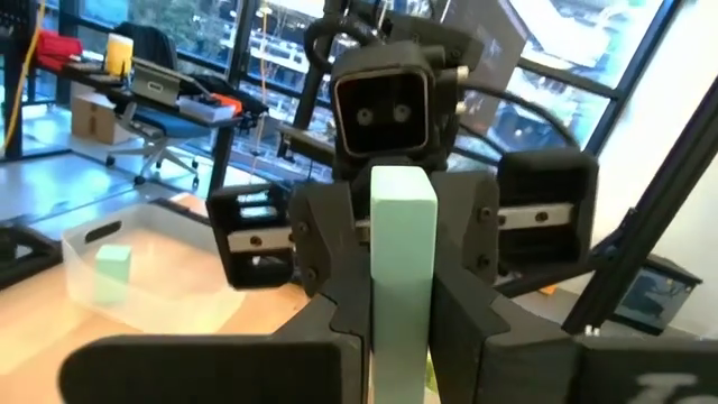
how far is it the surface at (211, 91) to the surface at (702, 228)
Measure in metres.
3.38 meters

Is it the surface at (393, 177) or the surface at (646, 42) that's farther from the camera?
the surface at (646, 42)

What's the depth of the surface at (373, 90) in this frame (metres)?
0.18 meters

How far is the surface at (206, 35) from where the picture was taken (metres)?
3.22 meters

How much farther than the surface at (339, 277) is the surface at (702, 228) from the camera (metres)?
2.42 meters

